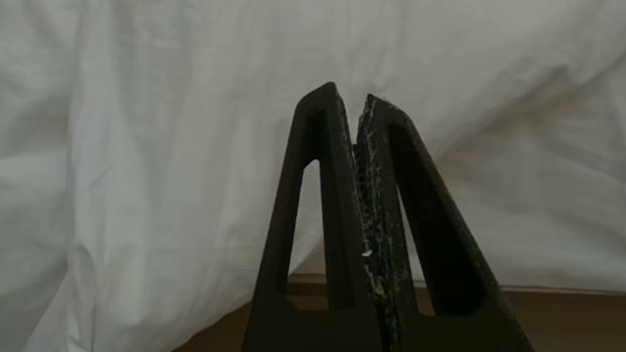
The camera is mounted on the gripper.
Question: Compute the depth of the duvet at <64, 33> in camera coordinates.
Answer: 44.6 centimeters.

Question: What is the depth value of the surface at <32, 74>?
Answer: 45.0 centimeters.

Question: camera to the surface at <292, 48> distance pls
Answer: 39.4 centimeters.

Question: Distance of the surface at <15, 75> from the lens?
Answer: 45.2 centimeters.

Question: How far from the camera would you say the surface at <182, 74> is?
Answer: 40.7 centimeters.

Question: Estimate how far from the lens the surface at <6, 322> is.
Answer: 49.3 centimeters.

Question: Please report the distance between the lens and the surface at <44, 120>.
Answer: 45.4 centimeters.

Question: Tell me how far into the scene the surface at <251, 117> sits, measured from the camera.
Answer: 40.1 centimeters.

